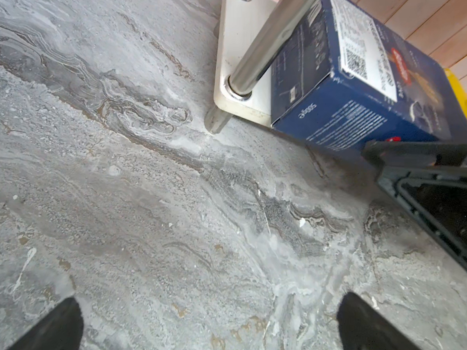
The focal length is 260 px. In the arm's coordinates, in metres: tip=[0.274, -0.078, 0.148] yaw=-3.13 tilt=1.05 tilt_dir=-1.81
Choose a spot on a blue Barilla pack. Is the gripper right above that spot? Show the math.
Blue Barilla pack: pixel (358, 88)
Going straight down, the gripper lands at: (142, 314)
Gap right in the image ≈ 0.123 m
Gap up in the image ≈ 0.142 m
Image right, in the arm's axes = (cos(yaw), sin(yaw)) = (cos(-3.13), sin(-3.13)) = (-1.000, -0.012)
Image up, in the arm's axes = (-sin(yaw), cos(yaw)) = (0.012, -1.000)
Move = gap right × image right + gap up × image up = 0.123 × (-1.000, -0.012) + 0.142 × (0.012, -1.000) = (-0.121, -0.143) m
Target = tip + move = (0.274, -0.078) + (-0.121, -0.143) = (0.153, -0.221) m
Distance to move = √((-0.121)² + (-0.143)²) = 0.187 m
Lined up (within 0.02 m)? 0.187 ≥ 0.02, so no
